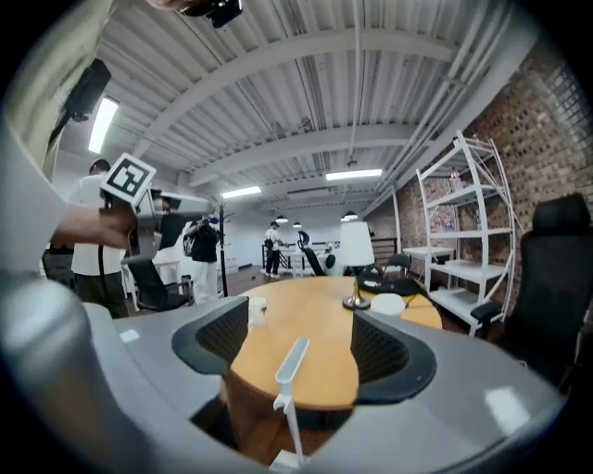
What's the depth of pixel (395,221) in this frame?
3.67 m
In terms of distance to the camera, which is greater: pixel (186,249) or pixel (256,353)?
pixel (186,249)
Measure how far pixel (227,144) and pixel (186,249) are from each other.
1.99 m
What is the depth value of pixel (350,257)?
0.52 m
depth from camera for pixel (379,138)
1.76 m
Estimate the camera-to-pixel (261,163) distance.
2.46 m
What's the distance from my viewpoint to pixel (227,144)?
2.20 m
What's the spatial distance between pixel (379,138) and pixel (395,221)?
2.75 m
